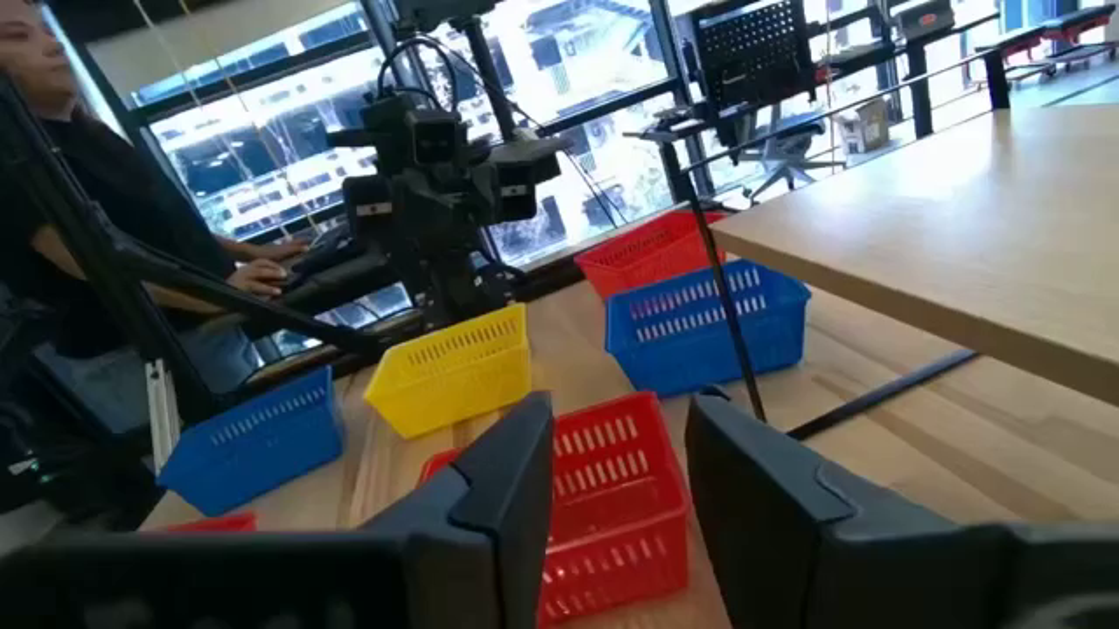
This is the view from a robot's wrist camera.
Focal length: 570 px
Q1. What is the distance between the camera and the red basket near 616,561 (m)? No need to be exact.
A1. ~0.27 metres

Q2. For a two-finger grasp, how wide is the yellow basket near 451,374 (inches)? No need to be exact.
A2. ~6 inches

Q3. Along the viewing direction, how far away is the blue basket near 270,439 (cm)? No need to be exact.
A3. ~50 centimetres

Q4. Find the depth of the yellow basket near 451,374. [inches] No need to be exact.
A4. ~20 inches

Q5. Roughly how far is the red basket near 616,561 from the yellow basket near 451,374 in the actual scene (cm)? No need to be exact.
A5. ~27 centimetres

